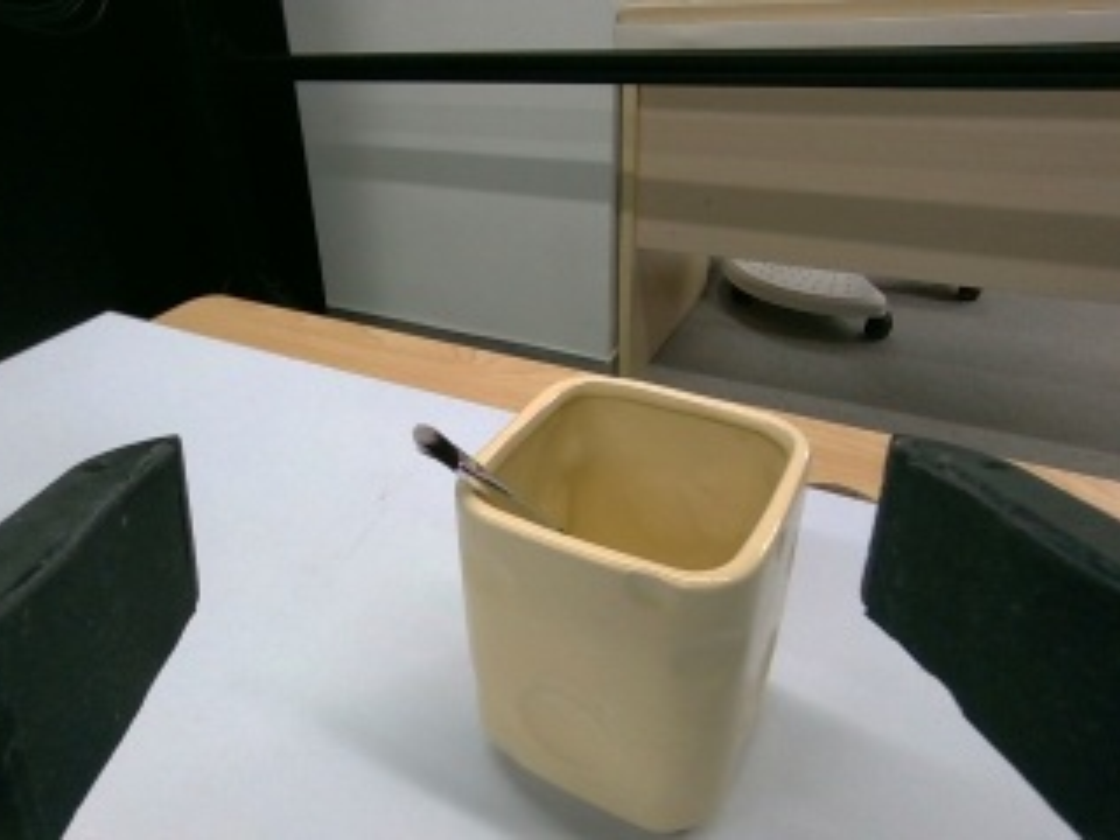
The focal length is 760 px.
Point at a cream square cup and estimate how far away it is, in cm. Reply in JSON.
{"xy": [621, 603], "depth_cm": 17.7}
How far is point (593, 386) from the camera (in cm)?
24.6
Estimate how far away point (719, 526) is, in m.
0.248
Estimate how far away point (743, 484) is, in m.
0.233
